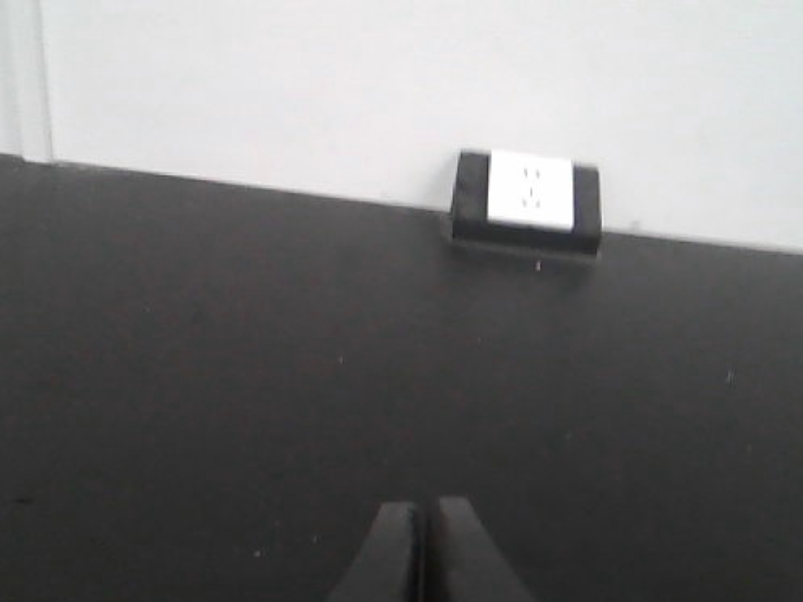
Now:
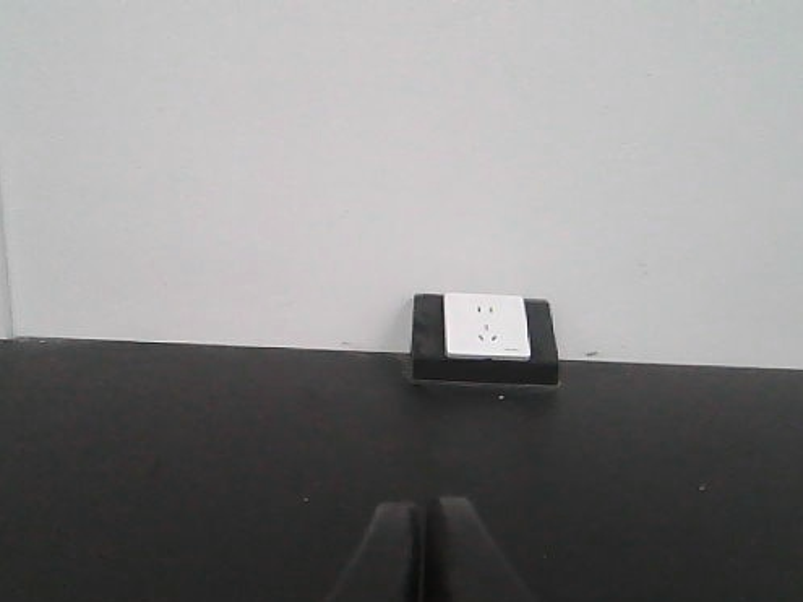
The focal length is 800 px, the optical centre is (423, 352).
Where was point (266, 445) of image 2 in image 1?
[304, 301]
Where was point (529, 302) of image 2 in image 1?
[578, 168]
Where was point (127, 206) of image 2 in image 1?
[168, 32]
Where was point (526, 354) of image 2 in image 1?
[569, 224]
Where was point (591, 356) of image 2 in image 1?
[633, 225]
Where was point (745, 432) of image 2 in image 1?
[780, 323]
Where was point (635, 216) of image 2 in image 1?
[702, 82]
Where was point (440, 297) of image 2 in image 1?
[486, 156]
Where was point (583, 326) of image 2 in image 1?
[627, 195]
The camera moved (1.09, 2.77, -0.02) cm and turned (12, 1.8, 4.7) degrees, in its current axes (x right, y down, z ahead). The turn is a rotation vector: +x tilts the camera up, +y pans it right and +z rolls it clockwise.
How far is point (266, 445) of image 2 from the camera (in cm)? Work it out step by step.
Same point in image 1: (304, 301)
Lens distortion: small
Without the rotation = (304, 301) rotated by (-12, -1.8, -4.7) degrees = (280, 481)
Parallax in y = 481 - 445 = 36 px
Pixels from centre = 481 - 352 = 129 px
Depth = (focal length * move down - pixels from centre * move ahead) / parallax = (800 * 2.77 - 129 * (-0.02)) / 36 = (2216 - (-2.58)) / 36 = 2218.58 / 36 = 61.6 cm
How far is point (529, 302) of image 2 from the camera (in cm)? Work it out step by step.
Same point in image 1: (578, 168)
Lens distortion: small
Without the rotation = (578, 168) rotated by (-12, -1.8, -4.7) degrees = (540, 328)
Parallax in y = 328 - 302 = 26 px
Pixels from centre = 328 - 352 = -24 px
Depth = (focal length * move down - pixels from centre * move ahead) / parallax = (800 * 2.77 - (-24) * (-0.02)) / 26 = (2216 - 0.48) / 26 = 2215.52 / 26 = 85.2 cm
